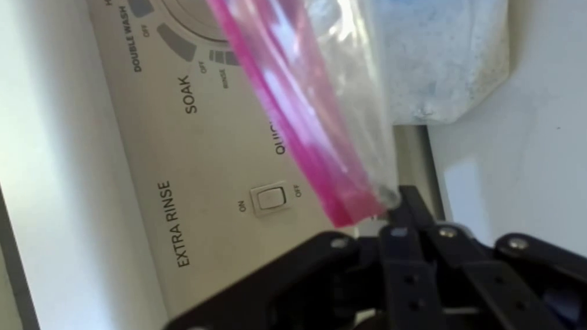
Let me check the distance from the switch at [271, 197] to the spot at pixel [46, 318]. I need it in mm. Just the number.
129
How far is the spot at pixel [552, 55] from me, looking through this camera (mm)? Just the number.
228
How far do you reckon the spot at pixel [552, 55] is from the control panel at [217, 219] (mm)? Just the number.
205
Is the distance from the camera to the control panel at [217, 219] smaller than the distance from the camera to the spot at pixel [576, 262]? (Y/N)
N
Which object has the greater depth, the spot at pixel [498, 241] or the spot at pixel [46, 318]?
spot at pixel [46, 318]
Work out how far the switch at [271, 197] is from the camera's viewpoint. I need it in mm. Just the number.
238
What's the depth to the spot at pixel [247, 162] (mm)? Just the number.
236
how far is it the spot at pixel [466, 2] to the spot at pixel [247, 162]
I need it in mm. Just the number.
145
